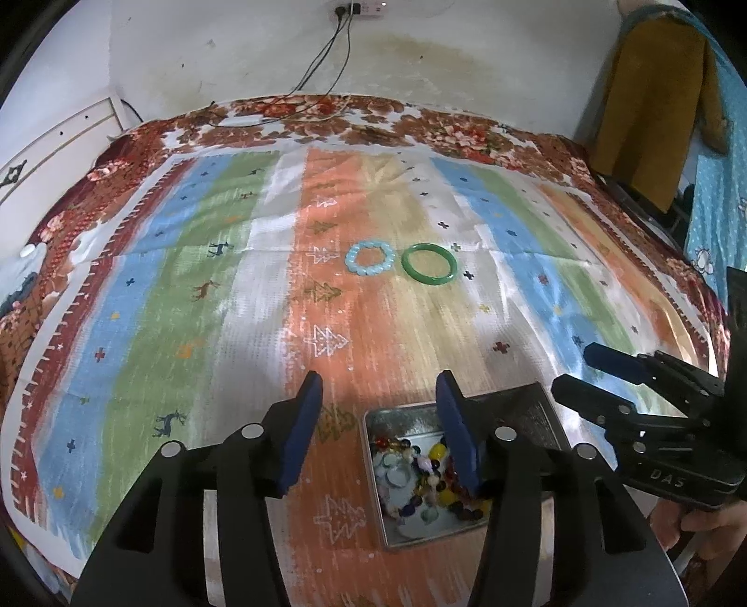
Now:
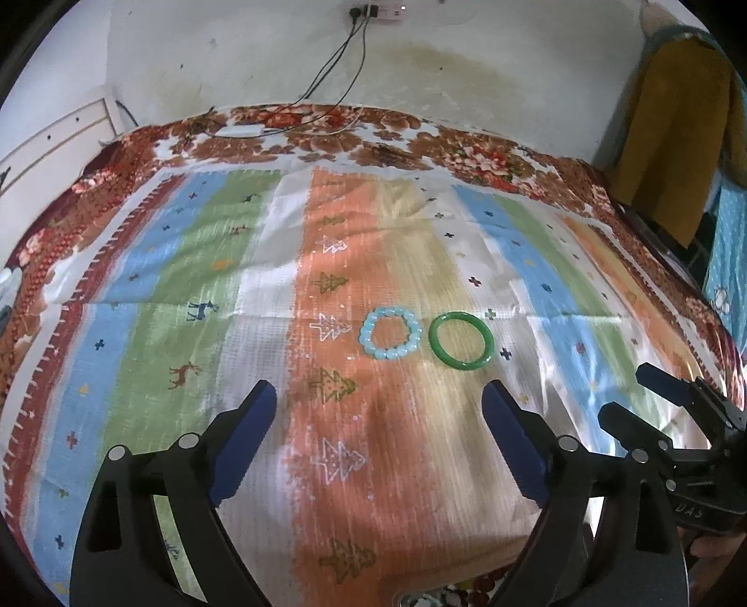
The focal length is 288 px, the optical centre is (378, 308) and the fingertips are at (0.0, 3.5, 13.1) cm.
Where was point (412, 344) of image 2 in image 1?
[386, 264]
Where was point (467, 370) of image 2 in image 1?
[433, 285]
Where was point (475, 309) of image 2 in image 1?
[442, 242]
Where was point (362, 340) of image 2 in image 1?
[347, 262]
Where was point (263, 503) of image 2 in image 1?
[262, 368]
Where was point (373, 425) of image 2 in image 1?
[354, 317]
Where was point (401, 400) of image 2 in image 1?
[377, 300]
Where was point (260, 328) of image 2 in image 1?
[266, 257]
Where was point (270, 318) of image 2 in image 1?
[274, 251]
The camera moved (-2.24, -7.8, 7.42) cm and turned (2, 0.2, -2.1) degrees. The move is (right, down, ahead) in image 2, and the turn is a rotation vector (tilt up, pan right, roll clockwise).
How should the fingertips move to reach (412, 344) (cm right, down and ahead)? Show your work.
Match in image 1: (386, 264)
Lens distortion: small
With the camera's turn undone = (386, 264) rotated by (-2, -0.2, 2.1) degrees = (386, 275)
Parallax in y = 275 - 344 = -69 px
Pixels from centre = 275 - 308 = -33 px
Depth = (focal length · move down - pixels from centre · move ahead) / parallax = (288 · (-7.8) - (-33) · 7.42) / (-69) = (-2246.4 - (-244.86)) / (-69) = -2001.54 / (-69) = 29.0 cm
Right of the camera = (x - centre x) · depth / focal length = (412 - 378) · 29.0 / 288 = 3.4 cm
Down from the camera = (y - centre y) · depth / focal length = (344 - 308) · 29.0 / 288 = 3.6 cm
Offset = (right, down, depth) - fingertips = (3.4, 3.6, 29.0) - (0.0, 3.5, 13.1) = (3.4, 0.1, 15.9) cm
Would closing now pinch that exact spot? no
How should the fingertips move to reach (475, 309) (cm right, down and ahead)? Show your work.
Match in image 1: (442, 242)
Lens distortion: small
With the camera's turn undone = (442, 242) rotated by (-2, -0.2, 2.1) degrees = (443, 255)
Parallax in y = 255 - 309 = -54 px
Pixels from centre = 255 - 308 = -53 px
Depth = (focal length · move down - pixels from centre · move ahead) / parallax = (288 · (-7.8) - (-53) · 7.42) / (-54) = (-2246.4 - (-393.26)) / (-54) = -1853.14 / (-54) = 34.3 cm
Right of the camera ≈ 12.1 cm
Down from the camera ≈ 0.1 cm
Offset = (right, down, depth) - fingertips = (12.1, 0.1, 34.3) - (0.0, 3.5, 13.1) = (12.1, -3.4, 21.2) cm
Would closing now pinch that exact spot? no
